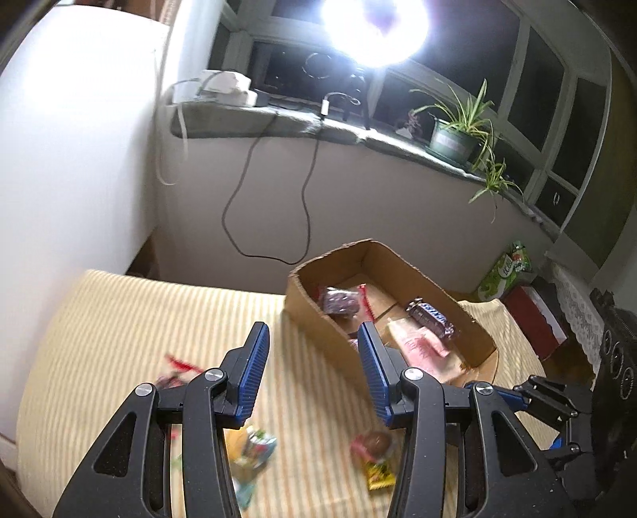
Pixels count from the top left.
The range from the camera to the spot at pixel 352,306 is 11.2 inches.
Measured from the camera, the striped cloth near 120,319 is 8.4 inches away.
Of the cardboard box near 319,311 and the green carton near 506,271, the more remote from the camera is the green carton.
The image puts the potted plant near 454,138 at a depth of 20.5 inches.
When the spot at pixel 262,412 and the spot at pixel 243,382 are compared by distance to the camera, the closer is the spot at pixel 243,382.
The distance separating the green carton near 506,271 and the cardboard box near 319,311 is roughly 34.1 inches.
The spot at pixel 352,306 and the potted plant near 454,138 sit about 22.4 inches from each other.
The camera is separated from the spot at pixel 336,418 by 8.1 inches.
